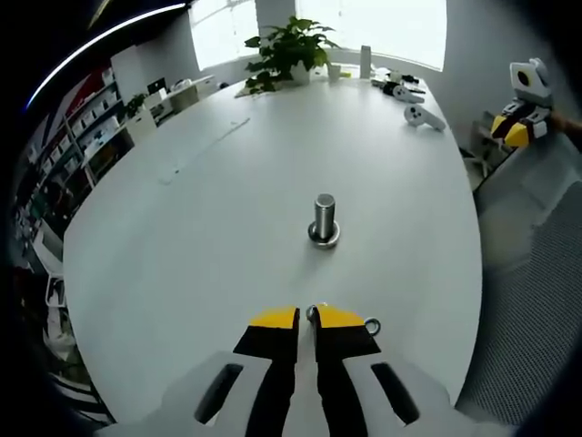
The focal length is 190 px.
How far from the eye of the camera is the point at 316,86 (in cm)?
69.8

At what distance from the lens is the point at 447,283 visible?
0.575 ft

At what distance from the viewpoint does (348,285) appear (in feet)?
0.632

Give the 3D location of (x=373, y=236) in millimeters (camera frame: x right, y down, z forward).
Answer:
(87, 17, 227)

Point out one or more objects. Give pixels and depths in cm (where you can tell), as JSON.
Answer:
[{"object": "white table", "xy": [210, 208], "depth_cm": 27.6}, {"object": "steel threaded stud", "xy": [325, 216], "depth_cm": 18.2}, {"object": "small washer", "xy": [311, 312]}, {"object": "loose washer", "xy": [371, 325], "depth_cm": 16.4}, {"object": "potted plant", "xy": [291, 49]}]

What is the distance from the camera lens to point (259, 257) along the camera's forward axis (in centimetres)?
22.1

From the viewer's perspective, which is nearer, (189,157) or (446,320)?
(446,320)

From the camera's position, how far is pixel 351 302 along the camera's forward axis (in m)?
0.181

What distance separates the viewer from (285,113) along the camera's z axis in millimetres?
488

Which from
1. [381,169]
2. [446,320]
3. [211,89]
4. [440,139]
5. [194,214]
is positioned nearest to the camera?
[446,320]

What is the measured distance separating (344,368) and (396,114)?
0.627m

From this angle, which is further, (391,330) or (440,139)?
(440,139)

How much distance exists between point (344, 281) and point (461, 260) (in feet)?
0.553

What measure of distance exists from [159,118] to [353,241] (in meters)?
4.322

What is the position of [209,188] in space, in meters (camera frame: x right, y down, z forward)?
(-0.165, -0.060, 0.309)

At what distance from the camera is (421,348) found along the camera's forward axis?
13.8 centimetres

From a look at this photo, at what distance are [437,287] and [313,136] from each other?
361 mm

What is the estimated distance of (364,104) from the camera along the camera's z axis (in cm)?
51.9
